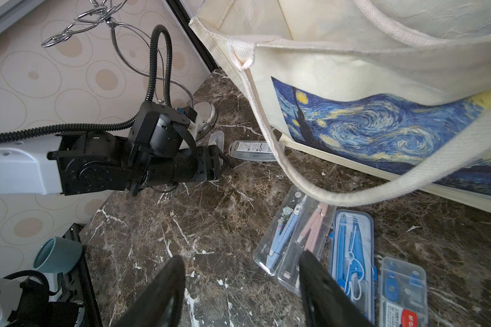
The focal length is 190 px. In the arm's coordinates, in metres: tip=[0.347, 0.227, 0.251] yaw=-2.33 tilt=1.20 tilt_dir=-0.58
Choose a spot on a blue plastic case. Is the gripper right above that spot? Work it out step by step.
Blue plastic case: at (352, 244)
Going straight down, the gripper lands at: (316, 304)
Offset right in the picture: about 0.064 m
Offset up in the picture: about 0.059 m
Picture right, in the arm's axes = (cos(yaw), sin(yaw)) = (cos(-2.33), sin(-2.33)) = (-0.688, -0.725)
Picture up, in the arm's axes = (-sin(yaw), cos(yaw)) = (0.725, -0.688)
Move = offset right * picture right + offset up * picture up = 0.064 * (-0.688, -0.725) + 0.059 * (0.725, -0.688) = (-0.001, -0.087) m
Target = tip + move = (0.347, 0.227) + (-0.001, -0.087) = (0.346, 0.140) m
Length of the move = sqrt((-0.001)^2 + (-0.087)^2) = 0.087 m
Lined up (within 0.02 m)? 0.087 >= 0.02, so no
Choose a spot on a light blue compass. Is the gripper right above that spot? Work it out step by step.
Light blue compass: at (285, 229)
Going straight down, the gripper lands at: (316, 304)
Offset right in the picture: about -0.025 m
Offset up in the picture: about 0.092 m
Picture right, in the arm's axes = (cos(yaw), sin(yaw)) = (cos(-2.33), sin(-2.33)) = (-0.688, -0.725)
Picture up, in the arm's axes = (-sin(yaw), cos(yaw)) = (0.725, -0.688)
Move = offset right * picture right + offset up * picture up = -0.025 * (-0.688, -0.725) + 0.092 * (0.725, -0.688) = (0.084, -0.045) m
Target = tip + move = (0.347, 0.227) + (0.084, -0.045) = (0.431, 0.182) m
Length of the move = sqrt(0.084^2 + (-0.045)^2) = 0.095 m
Lined up (within 0.02 m)? 0.095 >= 0.02, so no
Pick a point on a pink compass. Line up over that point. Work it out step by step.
Pink compass: at (313, 235)
Going straight down, the gripper lands at: (316, 304)
Offset right in the picture: about 0.016 m
Offset up in the picture: about 0.076 m
Picture right, in the arm's axes = (cos(yaw), sin(yaw)) = (cos(-2.33), sin(-2.33)) = (-0.688, -0.725)
Picture up, in the arm's axes = (-sin(yaw), cos(yaw)) = (0.725, -0.688)
Move = offset right * picture right + offset up * picture up = 0.016 * (-0.688, -0.725) + 0.076 * (0.725, -0.688) = (0.044, -0.064) m
Target = tip + move = (0.347, 0.227) + (0.044, -0.064) = (0.391, 0.163) m
Length of the move = sqrt(0.044^2 + (-0.064)^2) = 0.078 m
Lined up before moving (within 0.02 m)? 0.078 >= 0.02, so no
